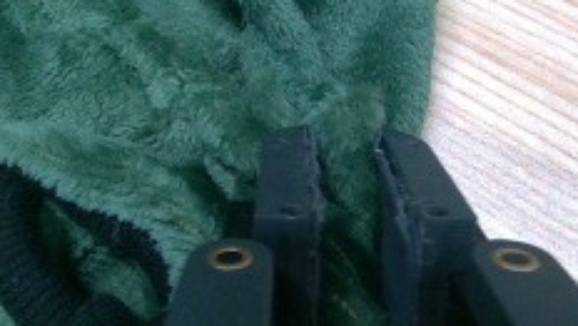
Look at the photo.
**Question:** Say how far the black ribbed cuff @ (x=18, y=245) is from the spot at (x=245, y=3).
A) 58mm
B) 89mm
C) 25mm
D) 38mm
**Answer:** A

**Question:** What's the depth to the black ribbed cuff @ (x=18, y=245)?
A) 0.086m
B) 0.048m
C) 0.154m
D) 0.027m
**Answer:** A

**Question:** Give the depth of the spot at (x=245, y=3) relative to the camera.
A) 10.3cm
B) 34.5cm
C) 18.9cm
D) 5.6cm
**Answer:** A

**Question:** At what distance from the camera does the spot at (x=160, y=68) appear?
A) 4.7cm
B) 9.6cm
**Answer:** B

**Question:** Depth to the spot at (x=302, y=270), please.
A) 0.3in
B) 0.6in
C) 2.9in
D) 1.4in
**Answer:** C

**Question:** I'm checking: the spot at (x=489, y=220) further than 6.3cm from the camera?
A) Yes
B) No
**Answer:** A

